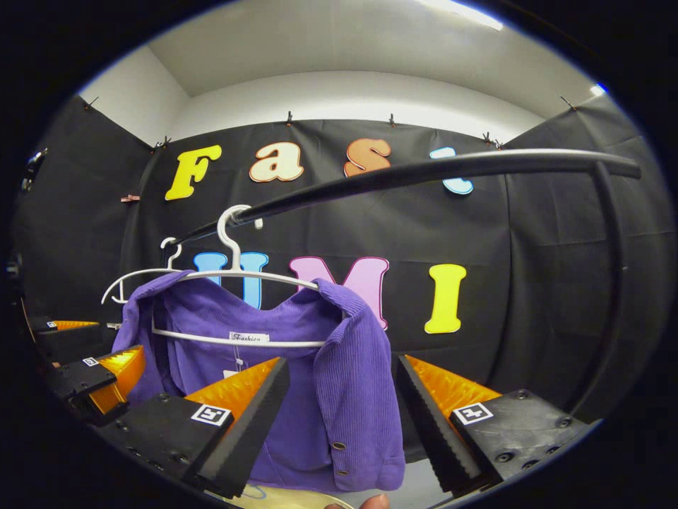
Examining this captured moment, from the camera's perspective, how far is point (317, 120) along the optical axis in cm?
89.9

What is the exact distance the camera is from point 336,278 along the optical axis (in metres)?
0.77

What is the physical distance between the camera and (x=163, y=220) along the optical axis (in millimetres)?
793

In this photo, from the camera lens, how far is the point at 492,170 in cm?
11.2

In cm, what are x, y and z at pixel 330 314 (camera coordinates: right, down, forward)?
(-1.1, 8.7, 27.9)

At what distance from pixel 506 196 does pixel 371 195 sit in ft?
2.33

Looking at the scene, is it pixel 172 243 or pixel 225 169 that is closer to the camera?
pixel 172 243

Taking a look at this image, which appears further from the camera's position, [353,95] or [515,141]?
[353,95]

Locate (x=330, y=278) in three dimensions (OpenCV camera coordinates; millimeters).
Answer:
(-28, 95, 770)

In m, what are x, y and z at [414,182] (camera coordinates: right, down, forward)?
(0.053, -0.057, 0.144)

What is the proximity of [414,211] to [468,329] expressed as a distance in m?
0.58

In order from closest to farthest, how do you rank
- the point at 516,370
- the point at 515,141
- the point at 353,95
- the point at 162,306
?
the point at 162,306, the point at 516,370, the point at 515,141, the point at 353,95

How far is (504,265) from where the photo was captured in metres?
0.81

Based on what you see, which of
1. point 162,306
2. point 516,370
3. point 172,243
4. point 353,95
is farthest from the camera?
point 353,95

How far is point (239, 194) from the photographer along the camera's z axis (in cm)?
81.8

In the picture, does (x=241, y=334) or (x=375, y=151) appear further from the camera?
(x=375, y=151)

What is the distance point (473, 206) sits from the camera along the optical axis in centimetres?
83.9

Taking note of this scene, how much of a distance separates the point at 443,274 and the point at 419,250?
0.459 ft

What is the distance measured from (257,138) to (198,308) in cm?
94.4

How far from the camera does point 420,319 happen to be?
761 mm

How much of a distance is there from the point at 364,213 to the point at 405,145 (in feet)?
1.45

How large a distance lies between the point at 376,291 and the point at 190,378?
2.110ft

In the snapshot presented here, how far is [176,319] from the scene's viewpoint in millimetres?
236
